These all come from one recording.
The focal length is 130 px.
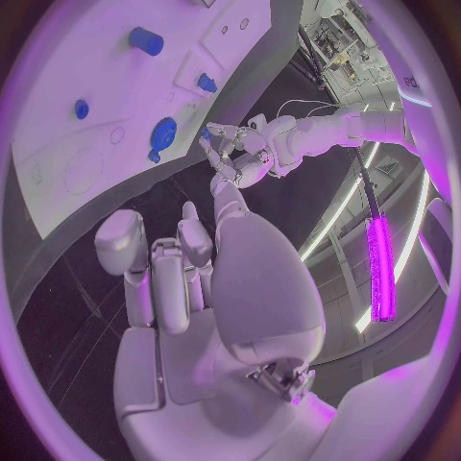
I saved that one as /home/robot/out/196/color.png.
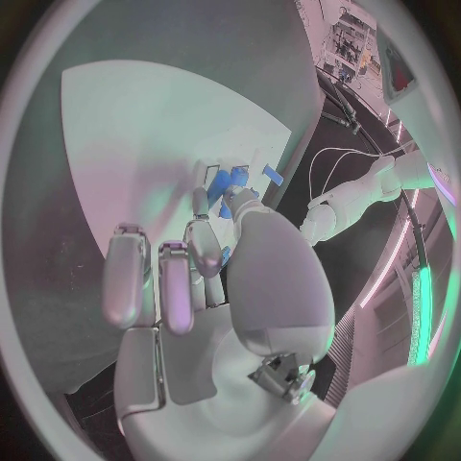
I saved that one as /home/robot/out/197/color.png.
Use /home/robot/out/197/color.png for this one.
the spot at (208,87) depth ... 86 millimetres
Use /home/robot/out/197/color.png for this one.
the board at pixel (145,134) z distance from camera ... 74 millimetres
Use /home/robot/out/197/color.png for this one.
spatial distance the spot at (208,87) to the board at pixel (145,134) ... 63 millimetres
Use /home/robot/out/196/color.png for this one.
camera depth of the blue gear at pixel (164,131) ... 202 millimetres
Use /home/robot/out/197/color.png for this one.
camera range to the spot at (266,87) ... 132 millimetres
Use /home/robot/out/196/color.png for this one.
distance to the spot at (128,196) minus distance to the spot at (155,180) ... -76 millimetres
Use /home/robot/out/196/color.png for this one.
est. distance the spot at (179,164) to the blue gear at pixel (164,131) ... 211 millimetres
